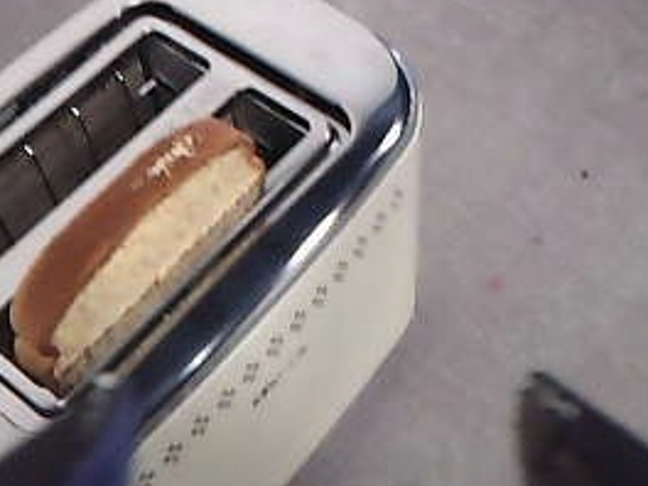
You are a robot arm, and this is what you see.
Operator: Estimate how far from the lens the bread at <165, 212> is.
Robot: 14.5 in
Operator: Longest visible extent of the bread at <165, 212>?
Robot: 4.3 in
